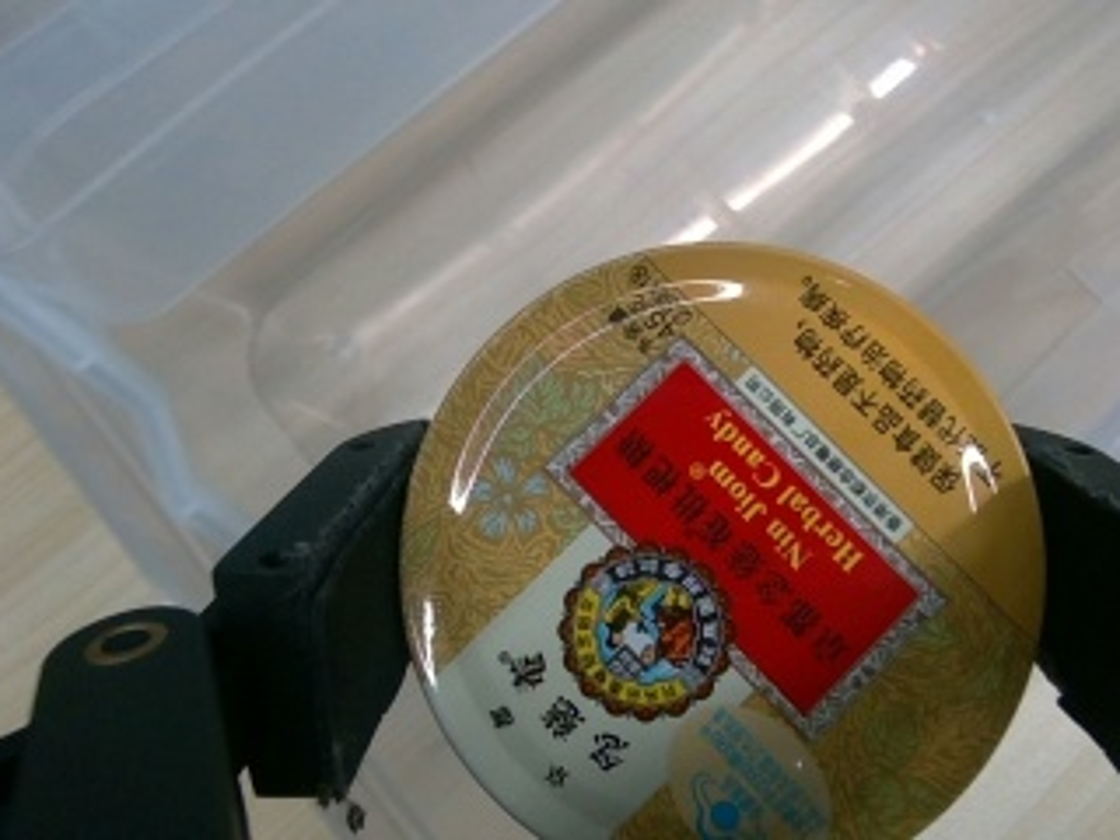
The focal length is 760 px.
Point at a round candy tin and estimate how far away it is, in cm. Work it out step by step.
Pixel: (726, 533)
Edge pixels: (404, 540), (1037, 540)
Apparent size = 1037 - 404 = 633 px
Physical size ≈ 6.7 cm
Distance = focal length * physical size / apparent size = 760 * 6.7 / 633 = 8.0 cm
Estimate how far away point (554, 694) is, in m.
0.077
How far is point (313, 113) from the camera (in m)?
0.250
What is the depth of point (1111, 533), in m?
0.076
